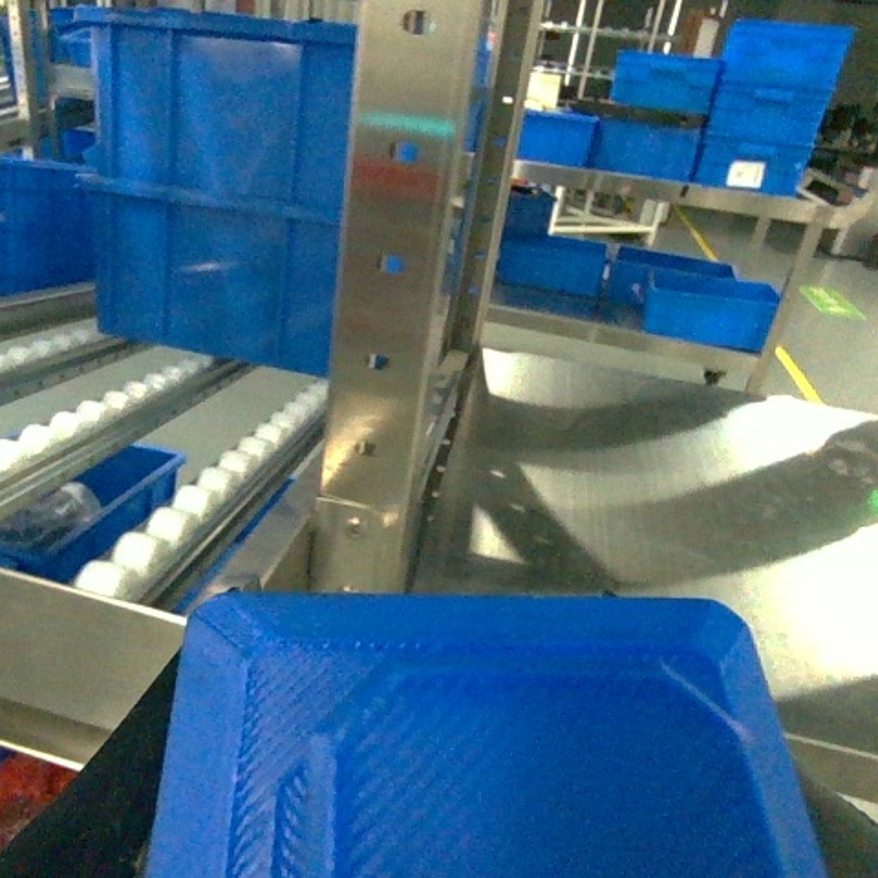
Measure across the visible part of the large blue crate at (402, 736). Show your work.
Real span ≈ 5.7 cm
Edge pixels: (169, 736), (781, 736)
Span in pixels = 781 - 169 = 612 px
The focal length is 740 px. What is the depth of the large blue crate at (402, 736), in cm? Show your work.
Distance from the camera = focal length · real span / span in pixels = 740 · 5.7 / 612 = 6.9 cm
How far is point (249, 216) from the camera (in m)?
0.75
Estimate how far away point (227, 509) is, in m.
0.50
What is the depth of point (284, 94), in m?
0.70
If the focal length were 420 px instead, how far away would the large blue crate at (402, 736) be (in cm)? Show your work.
Distance from the camera = focal length · real span / span in pixels = 420 · 5.7 / 612 = 3.9 cm
